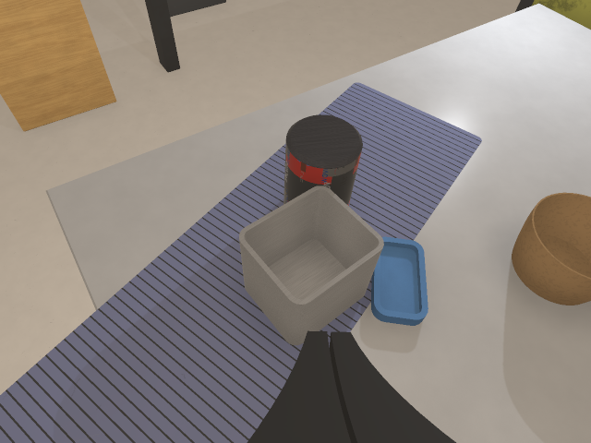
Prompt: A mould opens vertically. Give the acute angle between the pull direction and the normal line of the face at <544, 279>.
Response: approx. 82 degrees

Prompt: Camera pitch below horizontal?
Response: approx. 53 degrees

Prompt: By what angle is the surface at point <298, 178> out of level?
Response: approx. 90 degrees

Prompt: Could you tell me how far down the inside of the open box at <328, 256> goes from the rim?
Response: approx. 0.083 m

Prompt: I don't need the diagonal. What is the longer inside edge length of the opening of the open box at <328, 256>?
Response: approx. 0.091 m

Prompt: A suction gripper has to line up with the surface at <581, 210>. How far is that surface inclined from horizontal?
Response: approx. 84 degrees

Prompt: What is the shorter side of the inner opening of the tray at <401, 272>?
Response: approx. 0.040 m

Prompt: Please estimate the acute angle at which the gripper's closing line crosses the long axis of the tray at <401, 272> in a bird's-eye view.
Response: approx. 84 degrees

